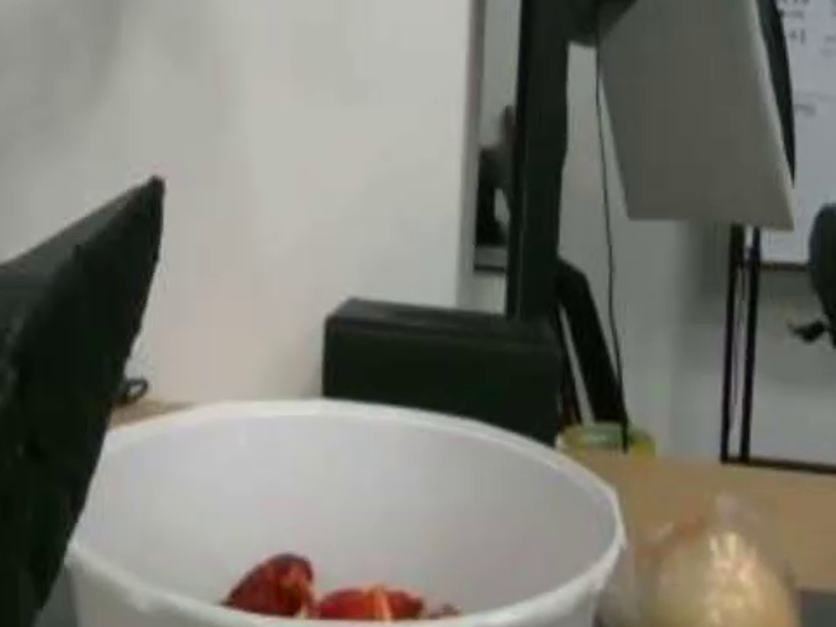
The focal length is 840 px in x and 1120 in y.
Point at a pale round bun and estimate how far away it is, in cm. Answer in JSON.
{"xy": [723, 615], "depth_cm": 42.1}
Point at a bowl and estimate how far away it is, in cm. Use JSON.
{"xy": [468, 514], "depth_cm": 43.0}
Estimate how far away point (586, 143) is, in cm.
292.6
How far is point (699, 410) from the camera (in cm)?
297.2
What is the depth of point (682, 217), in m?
2.03
